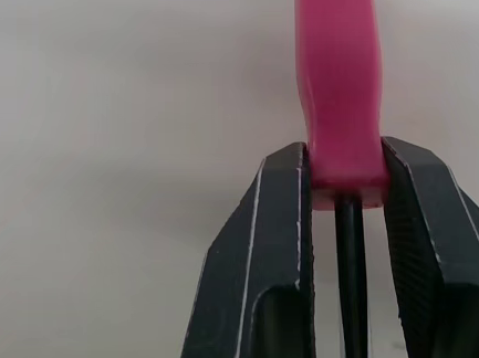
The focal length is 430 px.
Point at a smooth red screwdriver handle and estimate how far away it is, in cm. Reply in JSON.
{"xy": [337, 58], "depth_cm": 9.8}
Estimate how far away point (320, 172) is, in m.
0.09
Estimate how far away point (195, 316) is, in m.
0.06
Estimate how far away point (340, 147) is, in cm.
8.9
